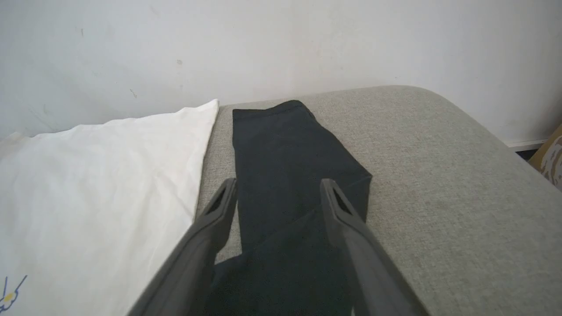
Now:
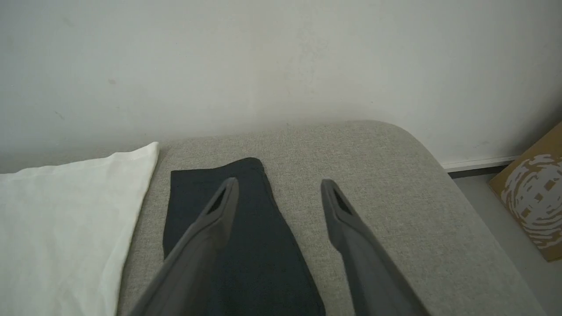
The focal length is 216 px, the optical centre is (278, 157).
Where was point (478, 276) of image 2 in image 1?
[506, 170]
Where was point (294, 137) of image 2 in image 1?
[329, 93]
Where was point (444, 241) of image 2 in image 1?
[471, 148]
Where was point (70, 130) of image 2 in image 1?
[138, 107]
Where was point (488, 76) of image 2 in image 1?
[505, 49]
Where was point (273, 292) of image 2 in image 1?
[324, 170]
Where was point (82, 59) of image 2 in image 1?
[159, 41]
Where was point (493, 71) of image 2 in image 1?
[510, 44]
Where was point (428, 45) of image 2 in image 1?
[444, 20]
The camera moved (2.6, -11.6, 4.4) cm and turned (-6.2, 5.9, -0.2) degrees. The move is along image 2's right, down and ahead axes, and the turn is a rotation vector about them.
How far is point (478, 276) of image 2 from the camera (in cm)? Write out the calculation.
Match in image 1: (506, 170)
Lens distortion: too large to triangulate
Depth by eye: about 18.2 cm
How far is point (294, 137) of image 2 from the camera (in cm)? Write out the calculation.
Match in image 1: (329, 93)
Lens distortion: small
Without the rotation = (329, 93) rotated by (6.2, -5.9, 0.2) degrees = (308, 68)
Shift in y = 68 - 137 = -69 px
Pixels from centre = 68 - 157 = -89 px
Depth = (focal length * move down - pixels from centre * move ahead) / shift = (216 * (-11.6) - (-89) * 4.4) / (-69) = (-2505.6 - (-391.6)) / (-69) = -2114 / (-69) = 30.6 cm
